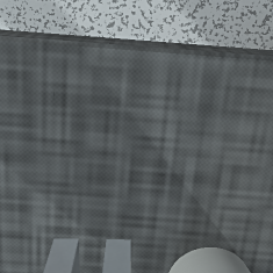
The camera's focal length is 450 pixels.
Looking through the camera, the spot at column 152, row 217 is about 24.7 cm away.
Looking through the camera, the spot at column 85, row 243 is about 25.2 cm away.
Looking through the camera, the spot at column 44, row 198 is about 24.2 cm away.
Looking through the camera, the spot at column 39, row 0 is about 106.1 cm away.
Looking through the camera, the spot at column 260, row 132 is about 23.2 cm away.
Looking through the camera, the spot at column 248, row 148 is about 23.4 cm away.
